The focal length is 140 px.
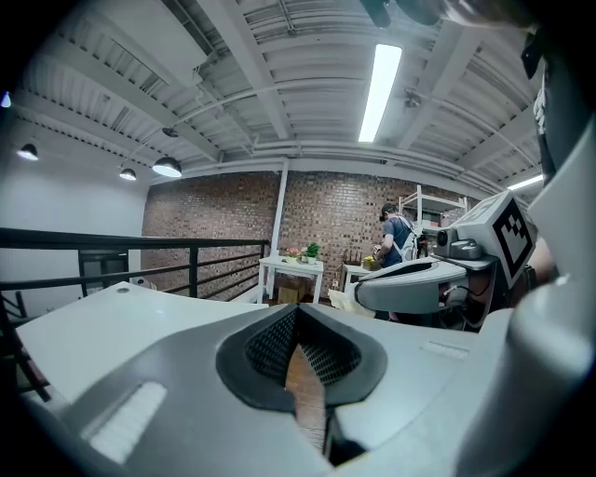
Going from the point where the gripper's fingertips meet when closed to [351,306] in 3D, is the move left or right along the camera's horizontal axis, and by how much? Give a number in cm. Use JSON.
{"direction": "right", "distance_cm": 4.7}

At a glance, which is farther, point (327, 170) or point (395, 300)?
point (327, 170)

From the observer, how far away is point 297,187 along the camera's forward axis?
257.7 centimetres

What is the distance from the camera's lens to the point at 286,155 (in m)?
2.616

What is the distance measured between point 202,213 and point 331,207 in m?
2.947

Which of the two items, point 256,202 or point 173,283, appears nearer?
point 256,202

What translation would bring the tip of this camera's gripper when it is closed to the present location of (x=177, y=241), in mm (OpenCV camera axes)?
(-938, -16, 771)

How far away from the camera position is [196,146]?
219.8 centimetres

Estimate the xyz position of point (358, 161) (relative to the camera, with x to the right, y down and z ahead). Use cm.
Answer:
(112.2, -144.3, 240.1)

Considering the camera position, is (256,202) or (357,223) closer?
(357,223)

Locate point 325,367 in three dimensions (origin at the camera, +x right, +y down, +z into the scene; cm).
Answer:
(1.6, 7.9, 6.6)

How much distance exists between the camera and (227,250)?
2.811 meters

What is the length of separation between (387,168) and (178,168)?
367.3 centimetres

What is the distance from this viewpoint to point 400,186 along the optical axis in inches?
89.03

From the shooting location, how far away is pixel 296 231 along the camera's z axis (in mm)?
2556

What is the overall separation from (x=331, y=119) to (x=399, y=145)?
1.179 m

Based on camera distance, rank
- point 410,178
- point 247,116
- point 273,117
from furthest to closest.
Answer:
1. point 410,178
2. point 247,116
3. point 273,117

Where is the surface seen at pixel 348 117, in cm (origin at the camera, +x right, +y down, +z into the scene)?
(76.3, -184.5, 173.4)

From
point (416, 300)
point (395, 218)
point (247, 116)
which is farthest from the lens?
point (247, 116)

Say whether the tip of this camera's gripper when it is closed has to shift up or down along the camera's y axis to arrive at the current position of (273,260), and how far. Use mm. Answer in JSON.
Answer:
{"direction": "down", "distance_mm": 264}

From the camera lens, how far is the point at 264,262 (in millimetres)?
1724

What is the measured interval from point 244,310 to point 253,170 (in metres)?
2.874

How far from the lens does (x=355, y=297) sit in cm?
13.3

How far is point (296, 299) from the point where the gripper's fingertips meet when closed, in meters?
2.172

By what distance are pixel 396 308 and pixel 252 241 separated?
2148 mm

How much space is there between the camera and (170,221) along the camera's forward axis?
126.67 inches

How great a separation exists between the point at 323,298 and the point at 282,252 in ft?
3.713
